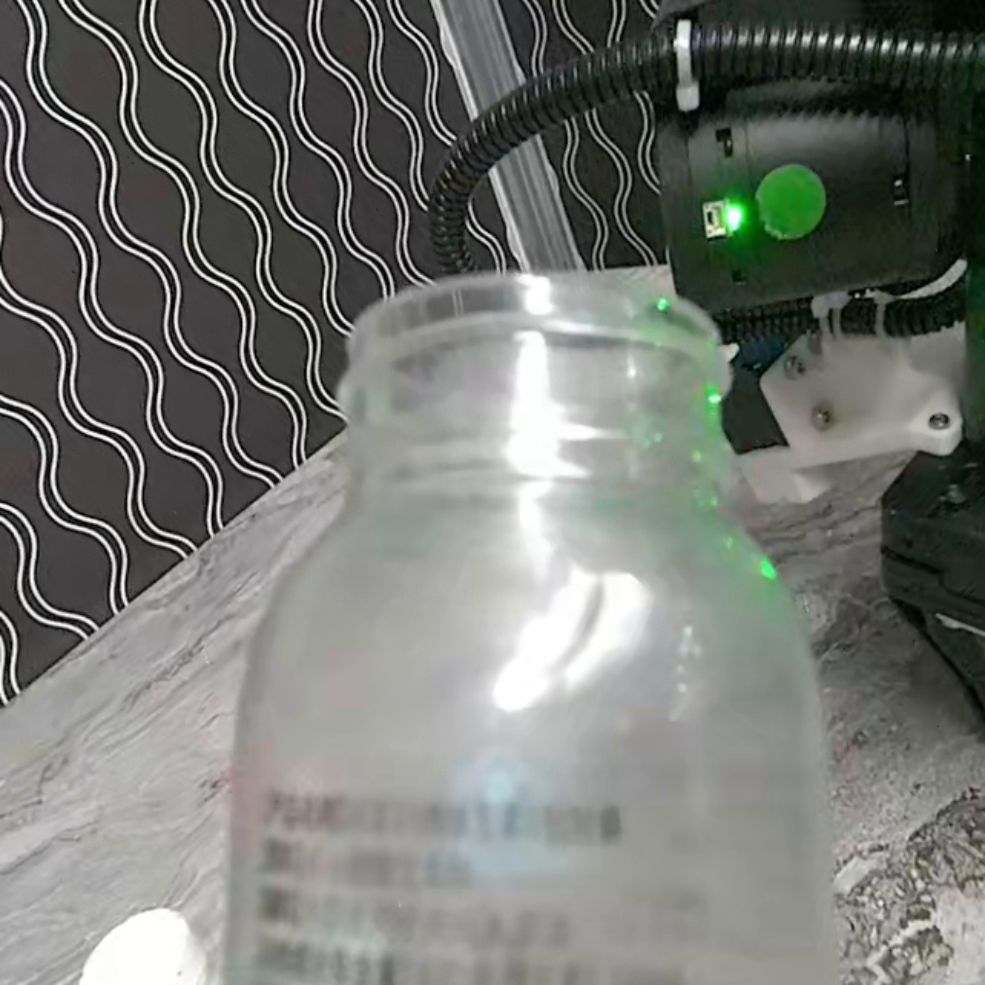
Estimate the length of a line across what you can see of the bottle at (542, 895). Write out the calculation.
True size: about 4.4 cm
Edges: (230, 895), (829, 895)
Apparent size = 829 - 230 = 599 px
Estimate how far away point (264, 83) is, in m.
0.732
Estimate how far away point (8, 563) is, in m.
0.627
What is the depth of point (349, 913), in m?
0.069
